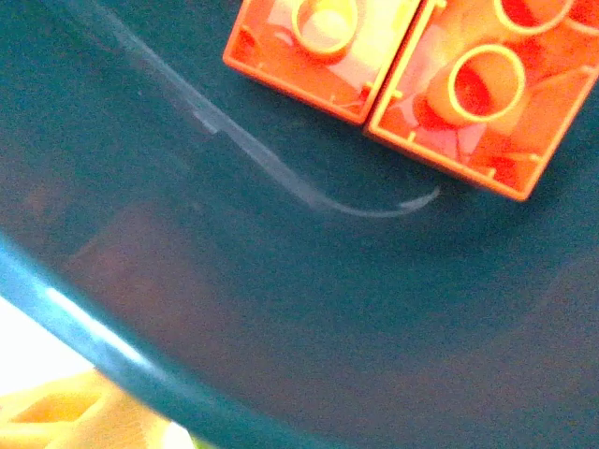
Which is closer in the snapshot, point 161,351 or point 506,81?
point 161,351

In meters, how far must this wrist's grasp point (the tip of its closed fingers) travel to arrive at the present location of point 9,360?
0.093

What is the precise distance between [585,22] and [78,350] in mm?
91

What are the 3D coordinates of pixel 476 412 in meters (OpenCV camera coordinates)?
(0.022, 0.023, 0.045)

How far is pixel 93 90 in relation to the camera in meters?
0.067

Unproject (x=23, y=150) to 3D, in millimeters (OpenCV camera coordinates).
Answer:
(-35, -10, 47)

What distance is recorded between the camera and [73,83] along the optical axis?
65mm

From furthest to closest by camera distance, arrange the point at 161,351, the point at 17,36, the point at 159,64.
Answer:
the point at 159,64 > the point at 17,36 > the point at 161,351

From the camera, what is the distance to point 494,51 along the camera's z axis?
0.065 meters

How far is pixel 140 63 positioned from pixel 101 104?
0.075 ft

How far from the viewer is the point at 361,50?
77 millimetres

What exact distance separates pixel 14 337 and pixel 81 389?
0.061m

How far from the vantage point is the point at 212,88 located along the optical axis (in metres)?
0.088

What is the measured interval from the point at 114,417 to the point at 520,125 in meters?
0.095

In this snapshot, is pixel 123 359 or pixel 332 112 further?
pixel 332 112

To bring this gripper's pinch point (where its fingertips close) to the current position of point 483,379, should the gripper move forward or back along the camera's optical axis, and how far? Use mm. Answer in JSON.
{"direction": "back", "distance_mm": 45}

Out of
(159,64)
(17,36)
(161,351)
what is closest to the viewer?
(161,351)

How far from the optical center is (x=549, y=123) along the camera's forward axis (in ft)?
0.219

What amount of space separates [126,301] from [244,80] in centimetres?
6.5

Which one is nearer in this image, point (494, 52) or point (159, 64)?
point (494, 52)

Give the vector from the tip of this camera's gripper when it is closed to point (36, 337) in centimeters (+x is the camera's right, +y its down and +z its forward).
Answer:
(-8.0, -0.2, 1.7)

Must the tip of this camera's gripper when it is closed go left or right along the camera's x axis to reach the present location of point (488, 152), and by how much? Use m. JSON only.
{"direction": "right", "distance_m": 0.040}

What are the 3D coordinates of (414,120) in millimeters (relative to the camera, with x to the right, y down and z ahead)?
(25, -23, 79)

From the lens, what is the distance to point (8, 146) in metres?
0.045

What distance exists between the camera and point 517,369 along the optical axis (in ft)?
0.161

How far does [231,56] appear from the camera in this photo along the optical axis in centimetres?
7.4
